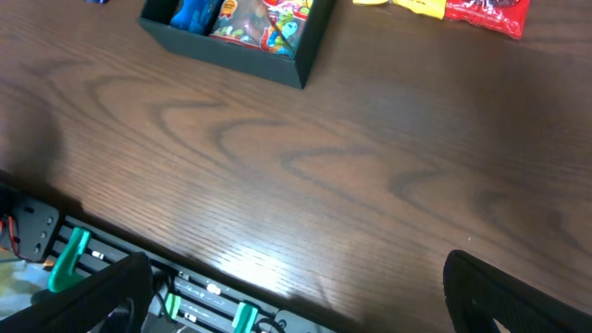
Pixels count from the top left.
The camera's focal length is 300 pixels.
(1) From where this photo was taken, how far away is the spot at pixel (438, 226) in mm?
Solution: 343 millimeters
(2) Can you measure the spot at pixel (331, 27) to the spot at pixel (173, 257) in mm?
Solution: 363 millimeters
(3) What is the distance between the spot at pixel (216, 215) and the spot at pixel (443, 69), measured point to point in mm?
Solution: 337 millimeters
(4) Report the depth value at the spot at pixel (443, 69). [mm]
Solution: 370 millimeters
(5) depth from camera for the spot at pixel (216, 215)
[mm]
Solution: 380 millimeters
(6) What's the camera's distance to the spot at pixel (367, 244) in mm?
Solution: 351 millimeters
(7) What's the range from the camera to the spot at pixel (173, 257) in mm?
Solution: 379 millimeters
(8) Estimate how far from the lens the spot at pixel (376, 117) is. [mm]
Solution: 372 millimeters
